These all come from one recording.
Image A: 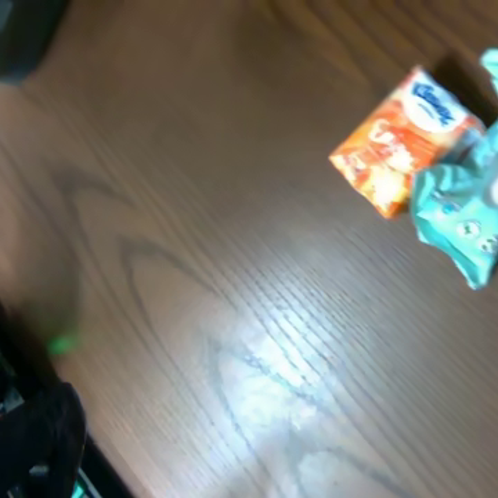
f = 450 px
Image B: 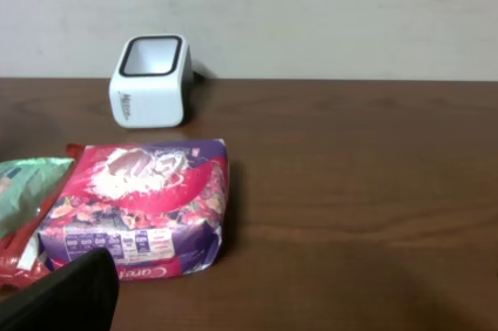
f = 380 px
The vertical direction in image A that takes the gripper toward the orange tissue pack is up.
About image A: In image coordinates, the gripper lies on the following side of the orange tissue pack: left.
